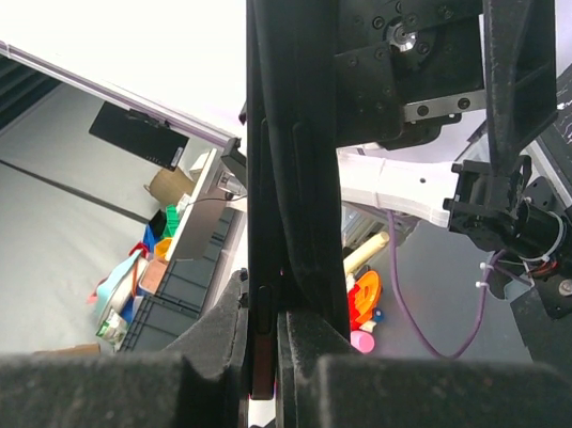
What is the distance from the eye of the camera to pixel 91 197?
9.737 ft

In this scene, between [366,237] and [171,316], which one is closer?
[366,237]

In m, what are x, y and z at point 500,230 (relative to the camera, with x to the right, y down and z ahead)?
(0.237, 0.018, 0.468)

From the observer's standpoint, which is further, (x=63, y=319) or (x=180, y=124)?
(x=63, y=319)

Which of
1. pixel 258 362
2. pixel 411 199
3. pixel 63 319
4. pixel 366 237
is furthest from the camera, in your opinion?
pixel 63 319

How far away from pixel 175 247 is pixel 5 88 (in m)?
2.714

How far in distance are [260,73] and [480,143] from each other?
76.2 centimetres

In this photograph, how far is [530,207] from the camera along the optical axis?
493 millimetres

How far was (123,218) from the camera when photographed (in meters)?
3.004

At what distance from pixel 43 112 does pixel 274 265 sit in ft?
12.461

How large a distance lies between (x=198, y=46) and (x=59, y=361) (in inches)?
29.50

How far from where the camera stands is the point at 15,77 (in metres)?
2.914

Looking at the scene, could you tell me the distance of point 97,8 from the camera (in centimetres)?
68.7

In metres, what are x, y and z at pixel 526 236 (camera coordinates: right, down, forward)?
(0.275, 0.026, 0.486)

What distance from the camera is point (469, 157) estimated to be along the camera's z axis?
30.37 inches

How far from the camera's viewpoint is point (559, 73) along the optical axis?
63.1 cm

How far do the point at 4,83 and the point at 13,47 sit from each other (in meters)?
2.683

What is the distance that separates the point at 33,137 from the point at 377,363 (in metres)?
3.642

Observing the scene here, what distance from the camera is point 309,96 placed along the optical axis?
0.087 m

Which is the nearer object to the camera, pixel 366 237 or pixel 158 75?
pixel 158 75

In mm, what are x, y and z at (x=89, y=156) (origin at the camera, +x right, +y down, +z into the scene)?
(-1530, -449, 3199)

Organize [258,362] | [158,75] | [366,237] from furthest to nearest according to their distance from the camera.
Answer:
[366,237] → [158,75] → [258,362]

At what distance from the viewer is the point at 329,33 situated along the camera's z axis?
0.275ft
